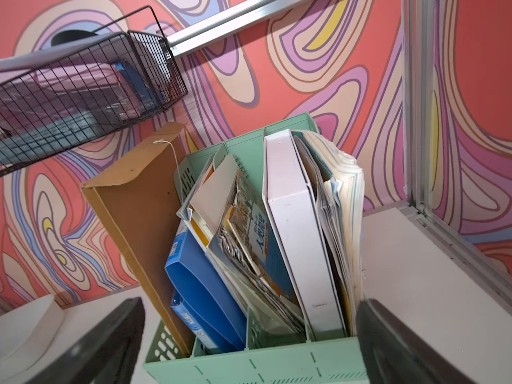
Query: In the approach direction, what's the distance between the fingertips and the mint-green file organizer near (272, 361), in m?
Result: approximately 0.098 metres
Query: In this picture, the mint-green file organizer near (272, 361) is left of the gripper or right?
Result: right
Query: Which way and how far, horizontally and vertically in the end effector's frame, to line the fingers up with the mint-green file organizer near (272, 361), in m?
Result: right 0.022 metres / down 0.228 metres
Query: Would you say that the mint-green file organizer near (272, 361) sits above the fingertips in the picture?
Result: no
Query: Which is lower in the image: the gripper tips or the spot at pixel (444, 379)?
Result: the spot at pixel (444, 379)
